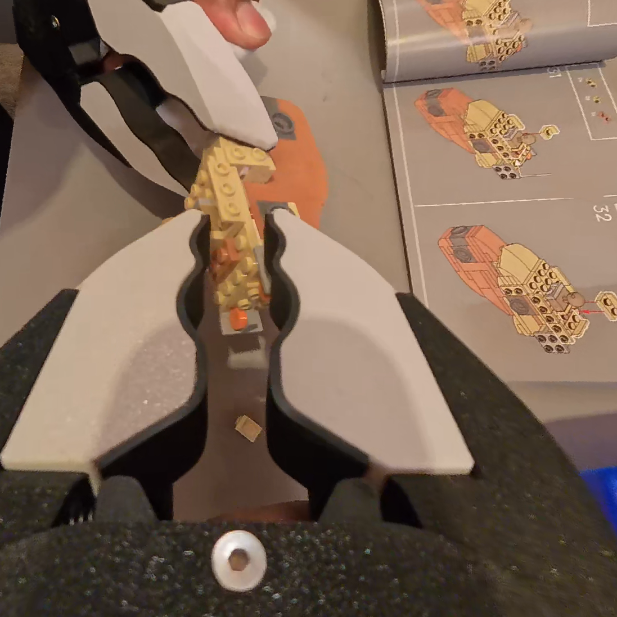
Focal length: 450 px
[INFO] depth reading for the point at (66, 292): 87 mm.
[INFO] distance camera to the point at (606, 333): 234 mm.
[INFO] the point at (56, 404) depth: 68 mm.
